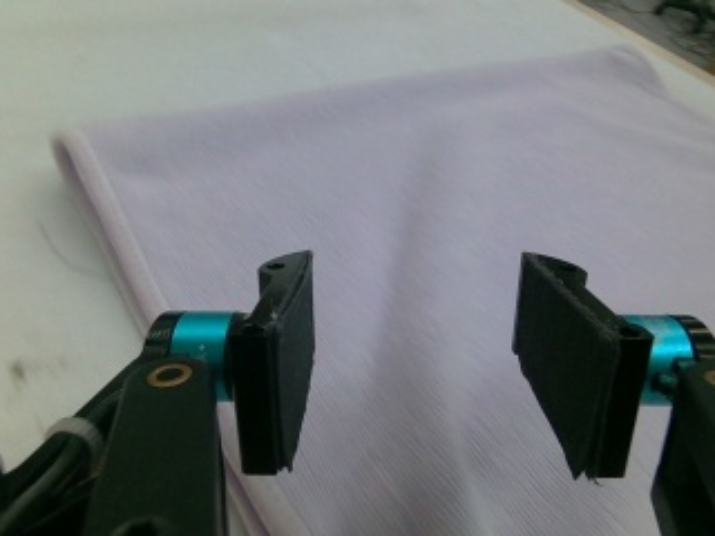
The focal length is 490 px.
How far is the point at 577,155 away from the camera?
0.866 feet

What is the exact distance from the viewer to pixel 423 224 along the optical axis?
7.82 inches

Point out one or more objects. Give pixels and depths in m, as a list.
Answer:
- fabric (432, 213): 0.205 m

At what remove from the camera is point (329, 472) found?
0.126 metres

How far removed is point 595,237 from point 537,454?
4.58 inches

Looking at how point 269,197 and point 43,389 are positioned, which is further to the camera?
point 269,197

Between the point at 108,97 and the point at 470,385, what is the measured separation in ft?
0.633

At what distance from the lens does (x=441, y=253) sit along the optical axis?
189mm

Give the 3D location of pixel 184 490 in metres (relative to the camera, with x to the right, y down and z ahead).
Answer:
(-0.018, 0.023, 0.050)

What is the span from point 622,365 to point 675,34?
3.439 metres

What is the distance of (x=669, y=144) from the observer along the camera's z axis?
29.9 centimetres

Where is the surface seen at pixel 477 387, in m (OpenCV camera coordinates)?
(0.038, 0.038, 0.152)

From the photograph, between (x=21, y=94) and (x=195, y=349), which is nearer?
(x=195, y=349)

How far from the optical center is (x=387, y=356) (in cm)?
15.3

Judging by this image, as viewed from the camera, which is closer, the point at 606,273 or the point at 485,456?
the point at 485,456

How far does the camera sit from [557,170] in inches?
9.79

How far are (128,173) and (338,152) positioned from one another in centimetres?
8.7

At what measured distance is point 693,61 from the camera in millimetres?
2434
